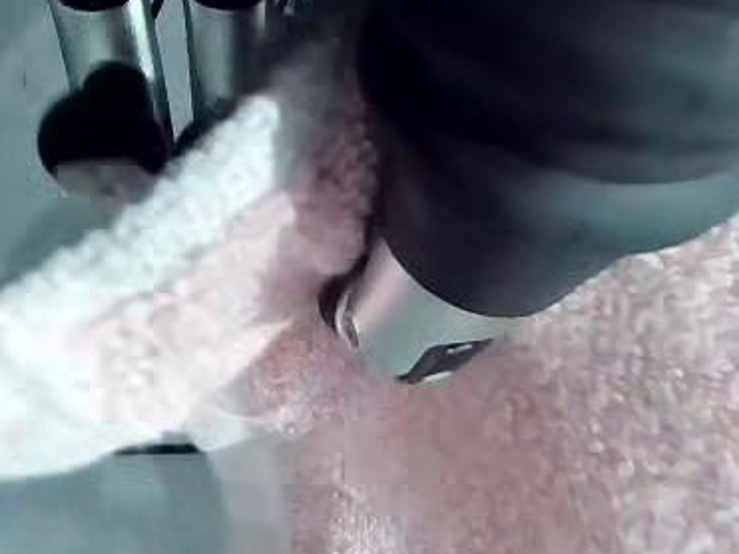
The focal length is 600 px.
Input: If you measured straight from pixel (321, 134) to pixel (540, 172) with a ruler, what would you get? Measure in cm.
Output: About 4.8 centimeters.
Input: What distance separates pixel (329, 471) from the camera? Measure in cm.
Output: About 15.7 centimeters.
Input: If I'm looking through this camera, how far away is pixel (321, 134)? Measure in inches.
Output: About 3.9 inches.
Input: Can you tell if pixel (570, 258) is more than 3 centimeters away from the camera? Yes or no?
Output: Yes.
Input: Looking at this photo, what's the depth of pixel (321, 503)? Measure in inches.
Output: About 6.3 inches.
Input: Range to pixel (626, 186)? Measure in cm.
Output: About 6.2 centimeters.
